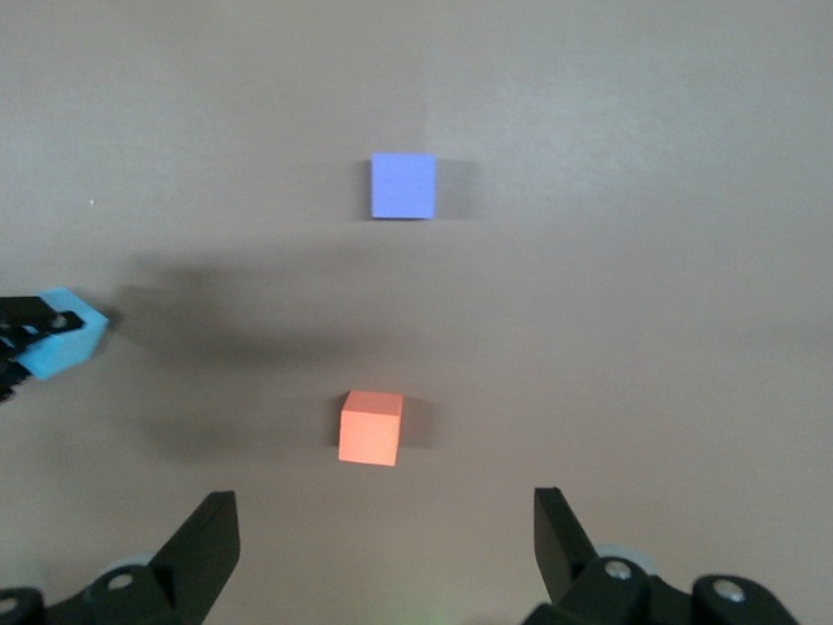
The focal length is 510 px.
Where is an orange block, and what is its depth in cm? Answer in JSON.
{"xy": [371, 416], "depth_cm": 54.3}
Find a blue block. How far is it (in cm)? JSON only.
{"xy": [404, 176], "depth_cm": 47.6}
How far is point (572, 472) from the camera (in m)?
0.61
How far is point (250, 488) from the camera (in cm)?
63.7
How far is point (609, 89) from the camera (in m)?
0.51
